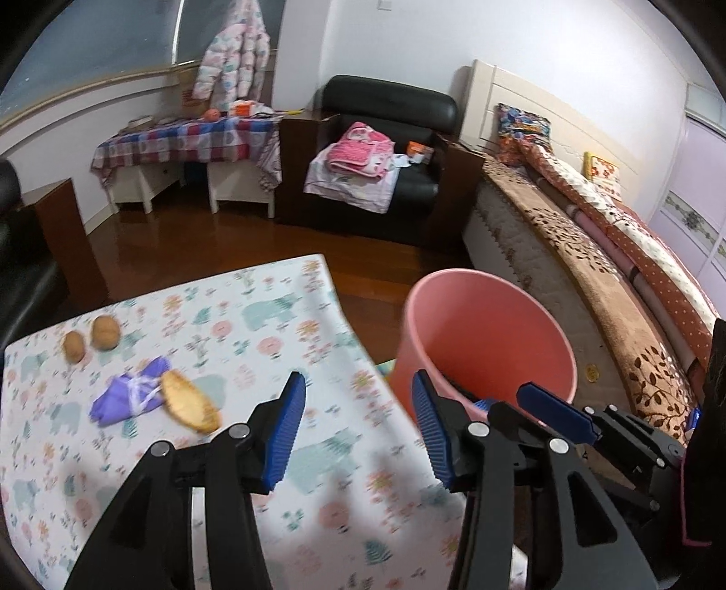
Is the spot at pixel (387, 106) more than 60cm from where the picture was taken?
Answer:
yes
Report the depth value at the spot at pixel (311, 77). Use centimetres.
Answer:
It's about 128.8cm away.
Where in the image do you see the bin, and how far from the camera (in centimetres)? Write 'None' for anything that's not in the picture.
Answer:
(486, 327), 39.3cm
